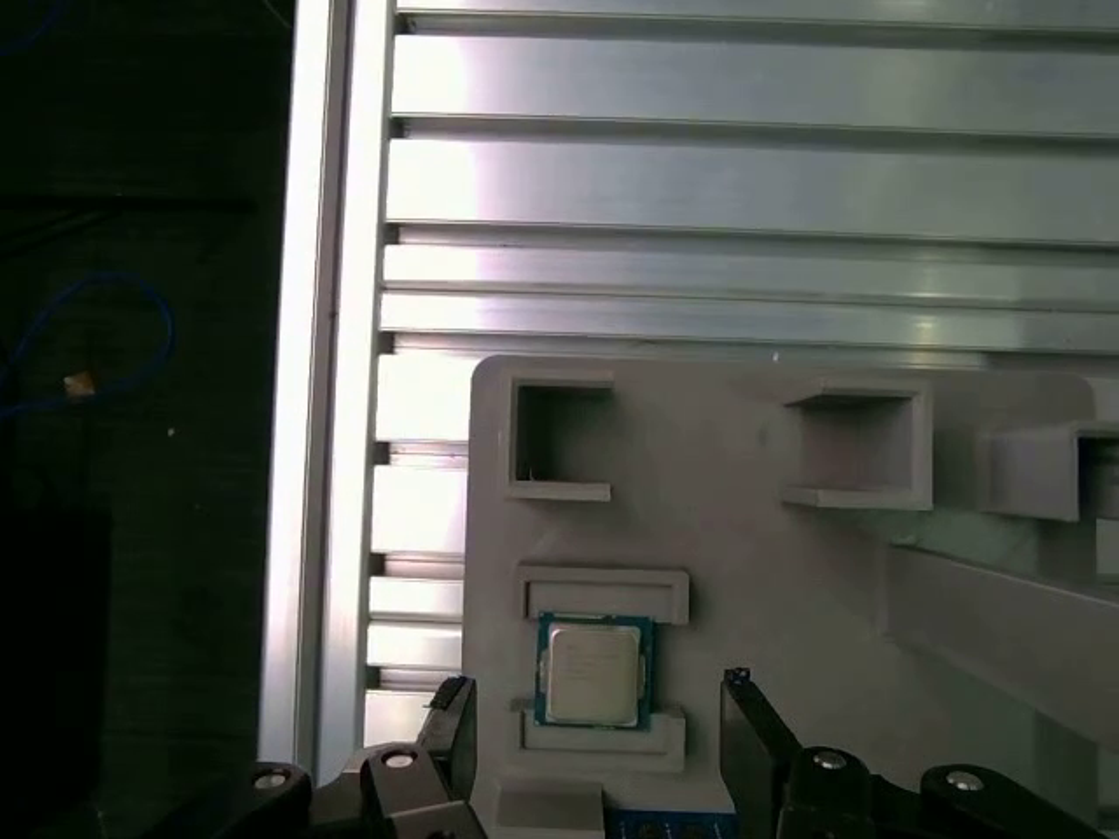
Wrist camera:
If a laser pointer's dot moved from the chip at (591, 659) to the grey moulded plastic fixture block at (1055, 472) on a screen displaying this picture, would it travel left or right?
Right

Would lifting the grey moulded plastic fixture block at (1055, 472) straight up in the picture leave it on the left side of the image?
No

